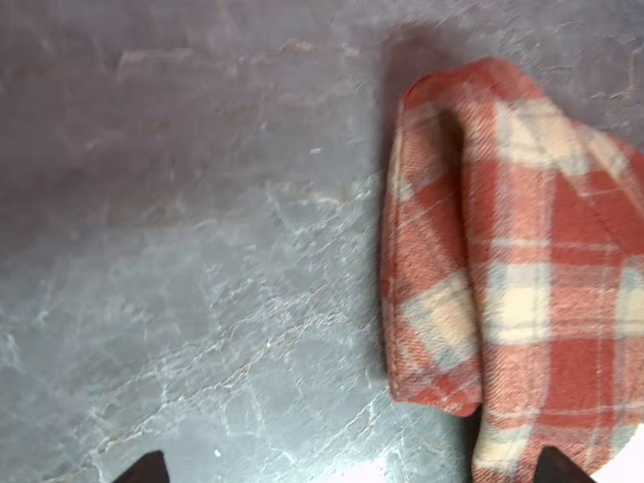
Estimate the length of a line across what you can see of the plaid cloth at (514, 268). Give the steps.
Actual span ≈ 24.0 cm
Endpoints: (408, 92), (622, 447)
Apparent span = √((622 - 408)² + (447 - 92)²) = 415 px
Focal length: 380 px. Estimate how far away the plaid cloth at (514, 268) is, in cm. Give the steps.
Distance from the camera = focal length · actual span / apparent span = 380 · 24.0 / 415 = 22.0 cm
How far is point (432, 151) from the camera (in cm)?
23.1
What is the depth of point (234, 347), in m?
0.20
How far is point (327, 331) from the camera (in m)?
0.22
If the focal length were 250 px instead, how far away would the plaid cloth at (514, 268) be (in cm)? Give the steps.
Distance from the camera = focal length · actual span / apparent span = 250 · 24.0 / 415 = 14.5 cm
